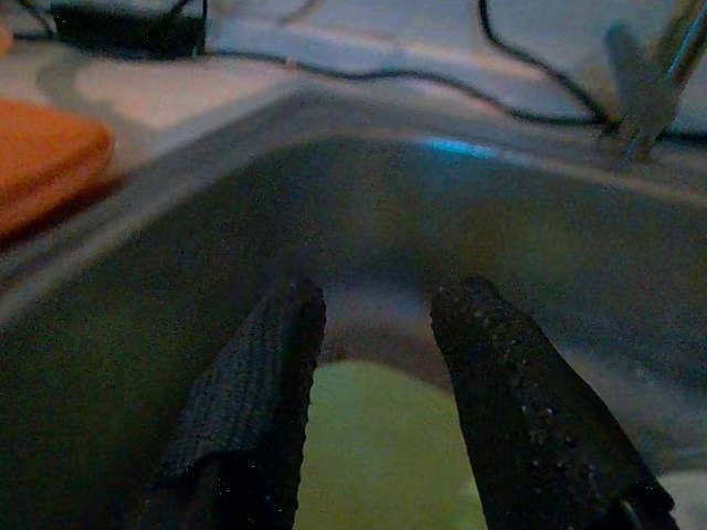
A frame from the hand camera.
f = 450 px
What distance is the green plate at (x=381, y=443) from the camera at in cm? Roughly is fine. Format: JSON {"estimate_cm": 28}
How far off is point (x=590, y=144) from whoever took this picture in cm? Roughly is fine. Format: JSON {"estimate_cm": 34}
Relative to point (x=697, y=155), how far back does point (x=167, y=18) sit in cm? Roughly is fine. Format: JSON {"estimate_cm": 8}
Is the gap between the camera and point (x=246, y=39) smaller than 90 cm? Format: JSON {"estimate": true}
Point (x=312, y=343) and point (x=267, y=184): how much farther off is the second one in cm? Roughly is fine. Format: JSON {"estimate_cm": 20}
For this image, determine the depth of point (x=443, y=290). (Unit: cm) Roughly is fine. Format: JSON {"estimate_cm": 10}
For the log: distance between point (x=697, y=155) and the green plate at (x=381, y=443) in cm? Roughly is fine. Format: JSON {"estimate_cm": 33}
